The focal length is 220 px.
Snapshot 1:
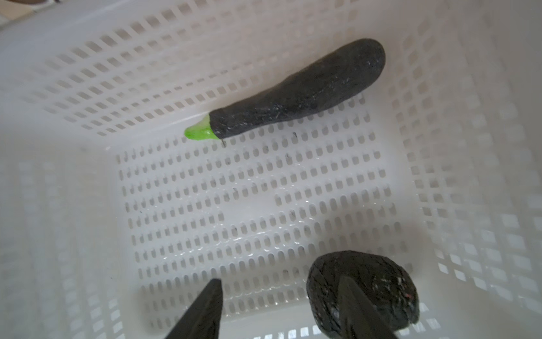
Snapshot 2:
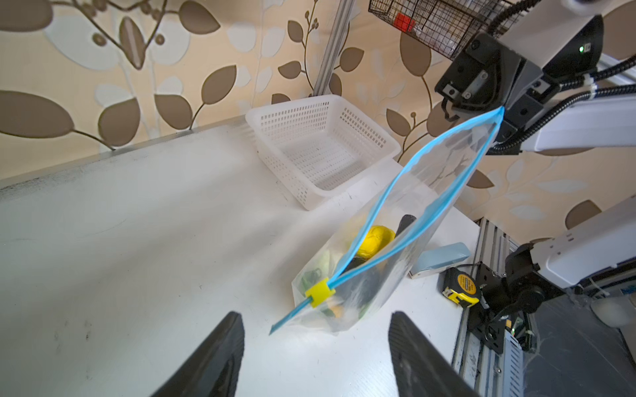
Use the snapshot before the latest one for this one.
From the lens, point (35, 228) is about 7.1 inches away.
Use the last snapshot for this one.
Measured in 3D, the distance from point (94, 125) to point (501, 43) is 24.6 inches.
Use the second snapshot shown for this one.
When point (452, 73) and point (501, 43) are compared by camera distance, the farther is point (452, 73).
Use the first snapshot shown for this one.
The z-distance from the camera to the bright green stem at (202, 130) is 7.2 inches.
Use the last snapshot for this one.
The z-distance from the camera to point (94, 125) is 16.1 inches.
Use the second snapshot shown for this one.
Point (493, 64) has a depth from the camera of 8.7 inches.
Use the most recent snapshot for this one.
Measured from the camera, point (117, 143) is 17.9 inches away.
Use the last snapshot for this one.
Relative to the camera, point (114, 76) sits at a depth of 15.3 inches.
